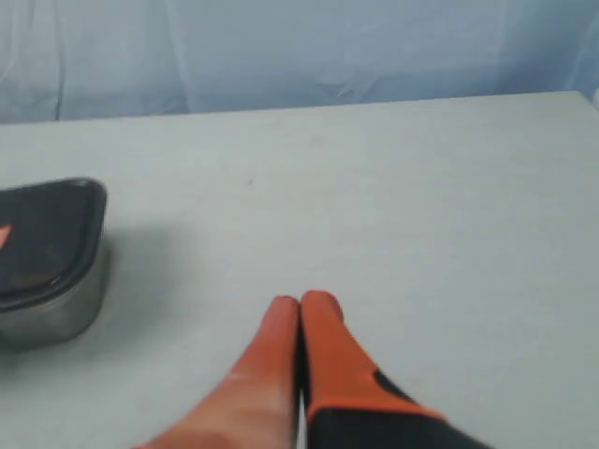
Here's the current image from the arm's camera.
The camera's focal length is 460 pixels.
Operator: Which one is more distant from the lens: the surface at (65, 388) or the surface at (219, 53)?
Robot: The surface at (219, 53), I'd say.
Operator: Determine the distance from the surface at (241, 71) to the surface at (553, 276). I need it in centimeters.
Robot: I get 50.4 cm.
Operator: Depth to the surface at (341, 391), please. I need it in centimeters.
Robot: I'd estimate 7.4 cm.
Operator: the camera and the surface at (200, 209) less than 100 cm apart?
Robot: Yes
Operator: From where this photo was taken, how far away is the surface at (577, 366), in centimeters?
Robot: Close to 33.6 cm.
